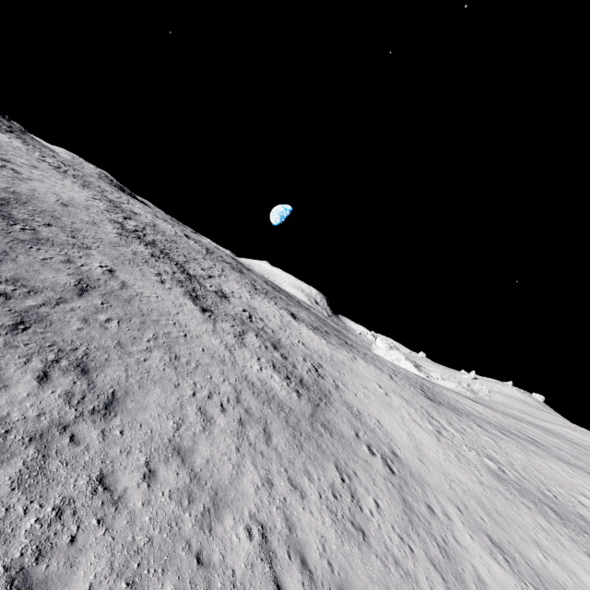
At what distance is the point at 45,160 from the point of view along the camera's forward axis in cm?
4500

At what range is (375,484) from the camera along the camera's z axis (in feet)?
41.4

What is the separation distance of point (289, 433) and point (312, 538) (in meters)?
4.25

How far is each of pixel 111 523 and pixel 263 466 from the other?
491 cm

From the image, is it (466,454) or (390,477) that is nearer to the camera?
(390,477)

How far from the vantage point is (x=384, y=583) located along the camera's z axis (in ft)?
28.1

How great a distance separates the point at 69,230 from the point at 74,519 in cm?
1966

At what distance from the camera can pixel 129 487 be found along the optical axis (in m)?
7.03

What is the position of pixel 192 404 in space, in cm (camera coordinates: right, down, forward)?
(-381, 404, 1092)

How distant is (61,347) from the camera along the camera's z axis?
9734mm

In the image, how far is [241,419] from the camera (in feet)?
38.4

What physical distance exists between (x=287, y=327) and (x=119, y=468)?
2366 cm

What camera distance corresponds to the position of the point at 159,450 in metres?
8.37

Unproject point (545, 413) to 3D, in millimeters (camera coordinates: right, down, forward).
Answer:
(58224, 27557, 68625)

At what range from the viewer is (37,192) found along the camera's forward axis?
920 inches

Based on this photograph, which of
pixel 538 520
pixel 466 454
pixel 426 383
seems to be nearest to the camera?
pixel 538 520

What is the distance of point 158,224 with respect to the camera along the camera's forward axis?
165ft

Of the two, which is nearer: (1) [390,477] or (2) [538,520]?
(1) [390,477]

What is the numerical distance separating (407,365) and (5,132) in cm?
8806

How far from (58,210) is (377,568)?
2834 centimetres

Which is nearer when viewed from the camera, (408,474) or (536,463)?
(408,474)

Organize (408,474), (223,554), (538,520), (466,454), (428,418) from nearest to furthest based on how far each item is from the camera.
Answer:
(223,554) < (408,474) < (538,520) < (466,454) < (428,418)

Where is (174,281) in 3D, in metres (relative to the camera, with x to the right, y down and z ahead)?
(-9.39, -1.04, 23.02)
